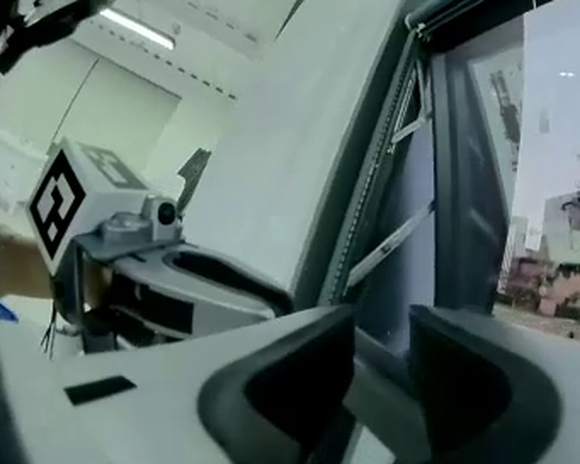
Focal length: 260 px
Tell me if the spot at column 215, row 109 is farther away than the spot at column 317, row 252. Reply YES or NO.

YES

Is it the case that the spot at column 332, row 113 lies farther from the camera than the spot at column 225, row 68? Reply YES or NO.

NO

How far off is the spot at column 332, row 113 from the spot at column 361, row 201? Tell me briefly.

I'd say 22 cm.

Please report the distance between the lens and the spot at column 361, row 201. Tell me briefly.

Roughly 49 cm from the viewpoint.

